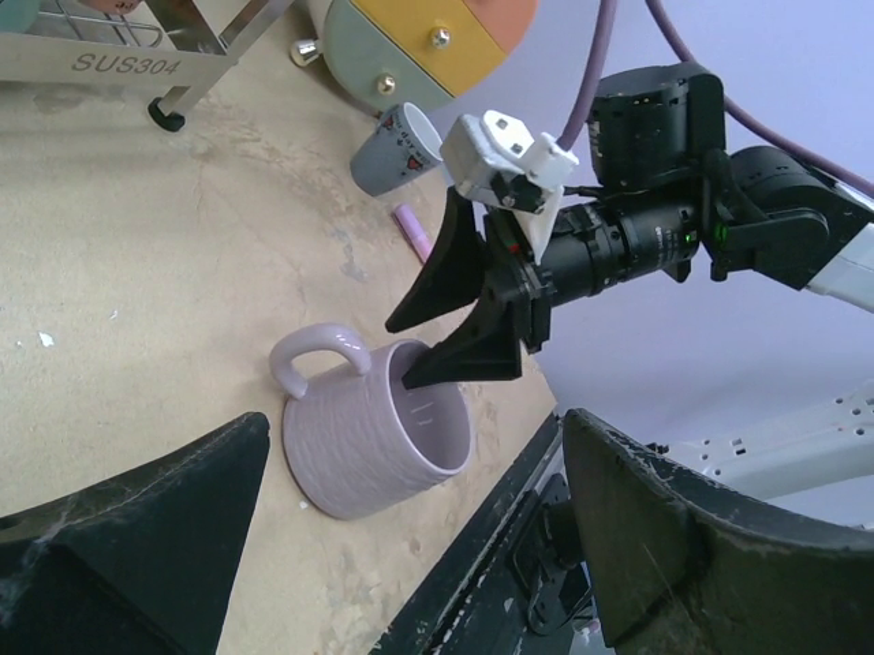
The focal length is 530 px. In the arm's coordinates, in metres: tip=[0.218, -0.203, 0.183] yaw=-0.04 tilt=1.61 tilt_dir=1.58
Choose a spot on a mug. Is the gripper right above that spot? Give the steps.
Mug: at (372, 442)
Going straight down, the gripper lands at: (96, 572)
Error right in the picture ≈ 0.086 m
Error up in the picture ≈ 0.083 m
Picture right, in the arm's axes = (cos(yaw), sin(yaw)) = (cos(-0.04), sin(-0.04)) = (0.999, -0.040)
Picture up, in the arm's axes = (-sin(yaw), cos(yaw)) = (0.040, 0.999)
Move = error right × picture right + error up × picture up = 0.086 × (0.999, -0.040) + 0.083 × (0.040, 0.999) = (0.089, 0.079) m
Target = tip + move = (0.218, -0.203) + (0.089, 0.079) = (0.307, -0.124) m
Distance to move = √(0.089² + 0.079²) = 0.119 m
Lined up (within 0.02 m)? 0.119 ≥ 0.02, so no
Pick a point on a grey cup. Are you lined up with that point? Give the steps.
Grey cup: at (402, 150)
Going straight down, the gripper lands at: (96, 572)
Error right in the picture ≈ 0.073 m
Error up in the picture ≈ 0.415 m
Picture right, in the arm's axes = (cos(yaw), sin(yaw)) = (cos(-0.04), sin(-0.04)) = (0.999, -0.040)
Picture up, in the arm's axes = (-sin(yaw), cos(yaw)) = (0.040, 0.999)
Move = error right × picture right + error up × picture up = 0.073 × (0.999, -0.040) + 0.415 × (0.040, 0.999) = (0.090, 0.412) m
Target = tip + move = (0.218, -0.203) + (0.090, 0.412) = (0.308, 0.209) m
Distance to move = √(0.090² + 0.412²) = 0.422 m
Lined up (within 0.02 m)? 0.422 ≥ 0.02, so no
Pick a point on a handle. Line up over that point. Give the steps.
Handle: at (335, 337)
Going straight down, the gripper lands at: (96, 572)
Error right in the picture ≈ 0.040 m
Error up in the picture ≈ 0.127 m
Picture right, in the arm's axes = (cos(yaw), sin(yaw)) = (cos(-0.04), sin(-0.04)) = (0.999, -0.040)
Picture up, in the arm's axes = (-sin(yaw), cos(yaw)) = (0.040, 0.999)
Move = error right × picture right + error up × picture up = 0.040 × (0.999, -0.040) + 0.127 × (0.040, 0.999) = (0.045, 0.125) m
Target = tip + move = (0.218, -0.203) + (0.045, 0.125) = (0.263, -0.078) m
Distance to move = √(0.045² + 0.125²) = 0.133 m
Already lined up (within 0.02 m)? 0.133 ≥ 0.02, so no
